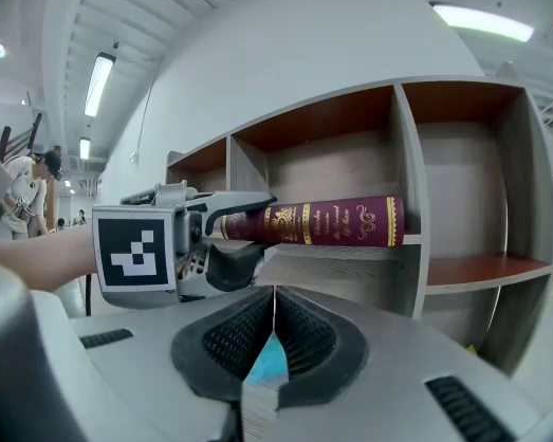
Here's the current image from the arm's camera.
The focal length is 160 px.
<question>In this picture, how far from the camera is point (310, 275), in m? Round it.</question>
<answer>~0.36 metres</answer>
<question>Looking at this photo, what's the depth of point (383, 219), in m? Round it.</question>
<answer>~0.12 metres</answer>
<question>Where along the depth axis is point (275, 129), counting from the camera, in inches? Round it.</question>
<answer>~11 inches</answer>
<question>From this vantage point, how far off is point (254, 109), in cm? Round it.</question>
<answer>~44 centimetres</answer>
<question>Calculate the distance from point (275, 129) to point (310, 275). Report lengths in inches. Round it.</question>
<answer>~13 inches</answer>
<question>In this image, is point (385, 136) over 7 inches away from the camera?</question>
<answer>yes</answer>
